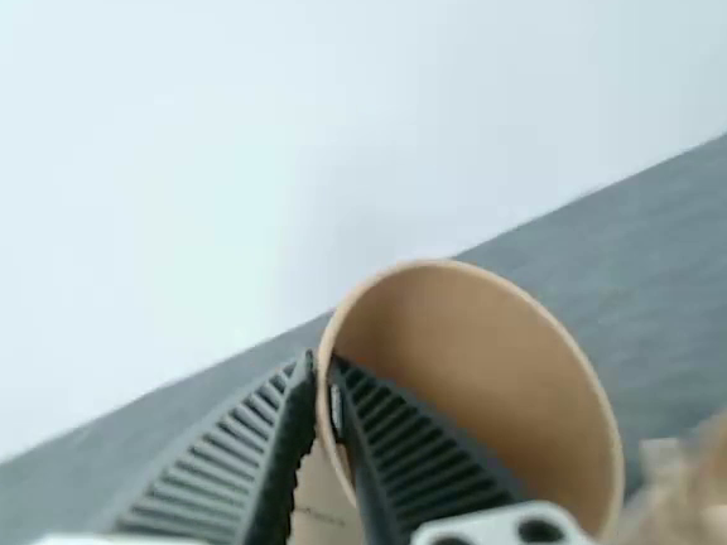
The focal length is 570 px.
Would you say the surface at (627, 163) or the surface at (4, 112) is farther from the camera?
the surface at (627, 163)
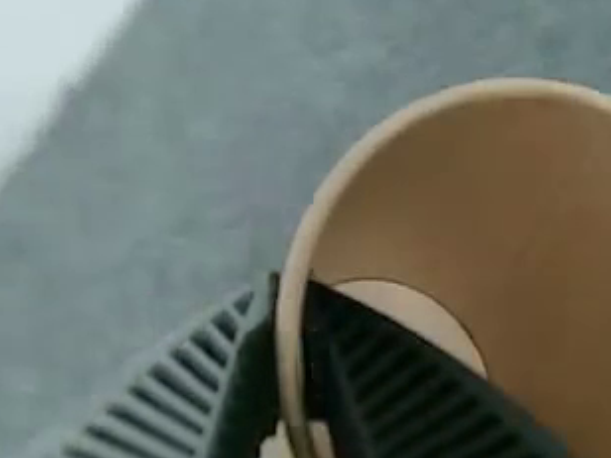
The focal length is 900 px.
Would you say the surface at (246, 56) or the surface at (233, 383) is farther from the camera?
the surface at (246, 56)
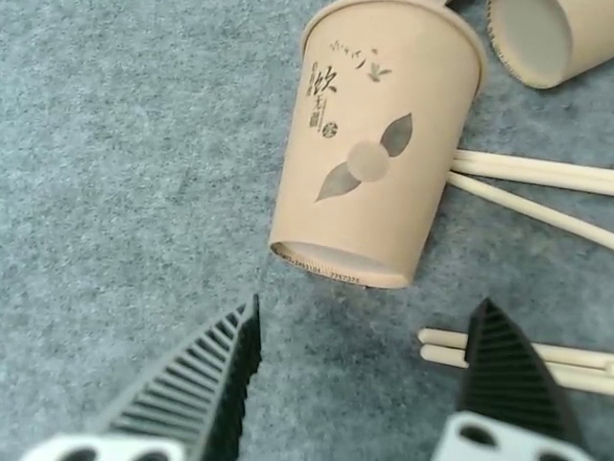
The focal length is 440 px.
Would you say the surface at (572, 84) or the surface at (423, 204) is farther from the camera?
the surface at (572, 84)
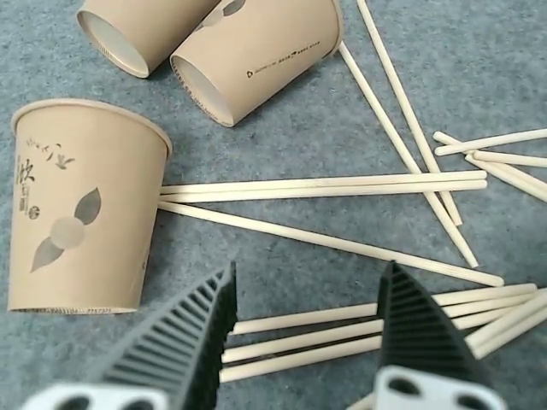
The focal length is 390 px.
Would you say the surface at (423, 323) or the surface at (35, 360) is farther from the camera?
the surface at (35, 360)
